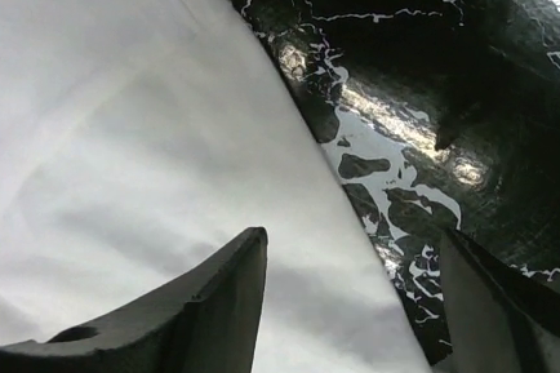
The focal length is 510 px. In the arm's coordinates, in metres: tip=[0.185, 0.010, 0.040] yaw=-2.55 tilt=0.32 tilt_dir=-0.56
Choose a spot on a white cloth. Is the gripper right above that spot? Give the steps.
White cloth: at (124, 128)
Going straight down, the gripper lands at: (365, 179)
Offset right in the image ≈ -0.083 m
Offset up in the image ≈ 0.017 m
Image right, in the arm's axes = (cos(yaw), sin(yaw)) = (cos(-2.55), sin(-2.55)) = (-0.830, -0.558)
Image up, in the arm's axes = (-sin(yaw), cos(yaw)) = (0.558, -0.830)
Move = offset right × image right + offset up × image up = -0.083 × (-0.830, -0.558) + 0.017 × (0.558, -0.830) = (0.078, 0.032) m
Goal = tip + move = (0.185, 0.010) + (0.078, 0.032) = (0.263, 0.042) m
Length of the move = √(0.078² + 0.032²) = 0.084 m
Lined up (within 0.02 m)? 0.084 ≥ 0.02, so no
